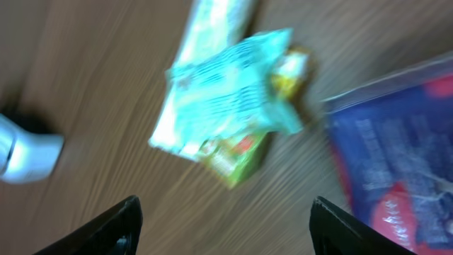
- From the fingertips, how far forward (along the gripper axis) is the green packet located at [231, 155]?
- Approx. 110 mm.
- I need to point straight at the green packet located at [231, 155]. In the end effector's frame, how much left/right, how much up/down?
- 6 mm right, then 41 mm down.
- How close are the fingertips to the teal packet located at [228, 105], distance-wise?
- Approx. 110 mm.
